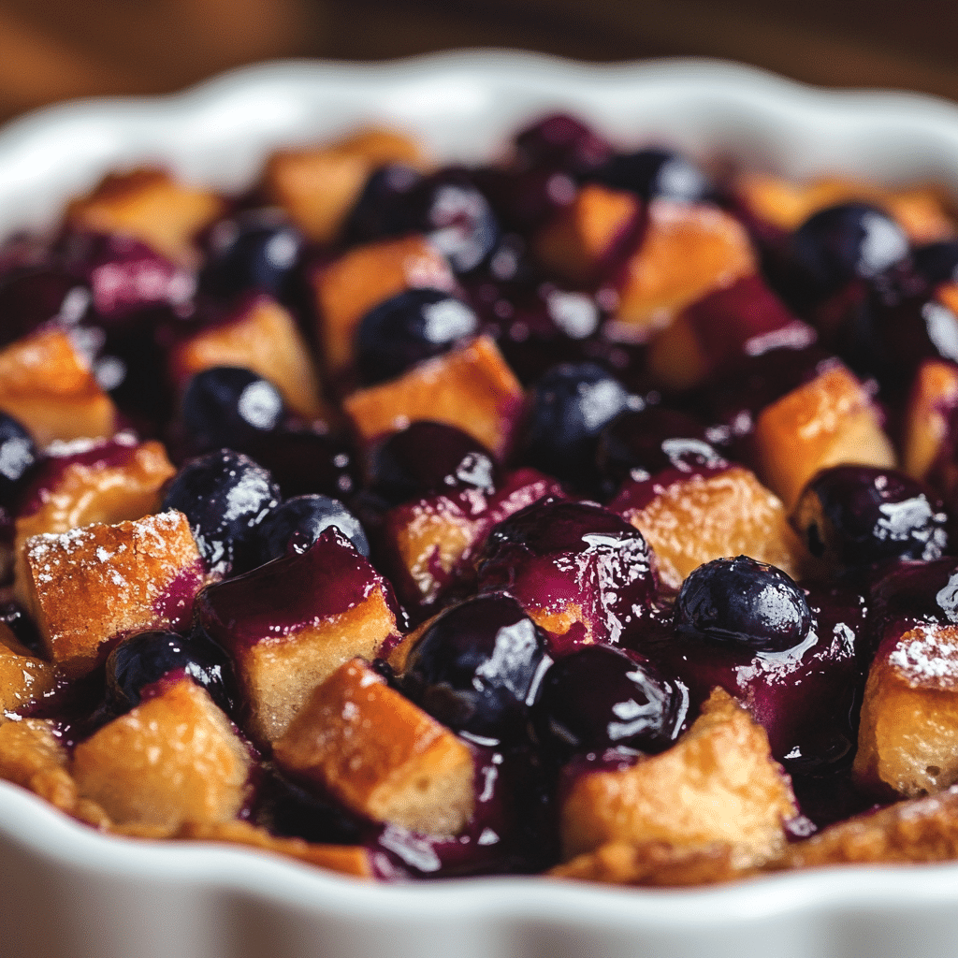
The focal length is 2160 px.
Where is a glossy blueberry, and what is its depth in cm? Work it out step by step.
Location: (478, 669)
Edges: (463, 732), (500, 594)
Apparent size = √((500 - 463)² + (732 - 594)²) = 143 px
Real size ≈ 1.5 cm
Depth = focal length · real size / apparent size = 2160 · 1.5 / 143 = 22.7 cm
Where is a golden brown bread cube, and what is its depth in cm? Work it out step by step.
Location: (689, 792)
Edges: (562, 820), (783, 773)
Apparent size = √((783 - 562)² + (820 - 773)²) = 226 px
Real size ≈ 2.3 cm
Depth = focal length · real size / apparent size = 2160 · 2.3 / 226 = 22.0 cm
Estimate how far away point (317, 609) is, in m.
0.24
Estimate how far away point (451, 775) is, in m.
0.23
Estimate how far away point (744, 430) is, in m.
0.28
